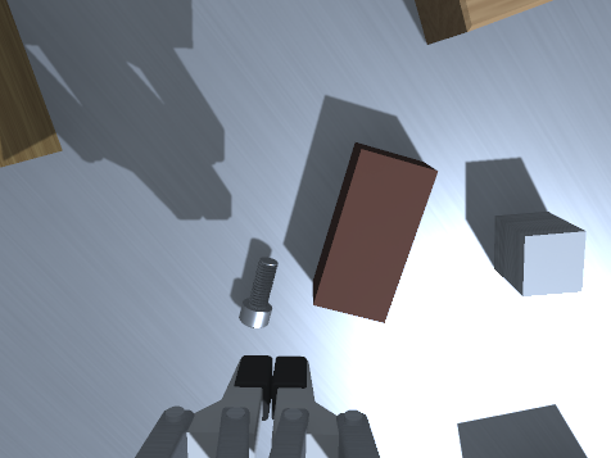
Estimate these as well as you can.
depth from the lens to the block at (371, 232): 17.9 cm
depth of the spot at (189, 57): 18.3 cm
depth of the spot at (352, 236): 17.9 cm
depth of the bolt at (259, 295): 19.9 cm
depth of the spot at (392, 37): 18.1 cm
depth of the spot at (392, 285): 18.4 cm
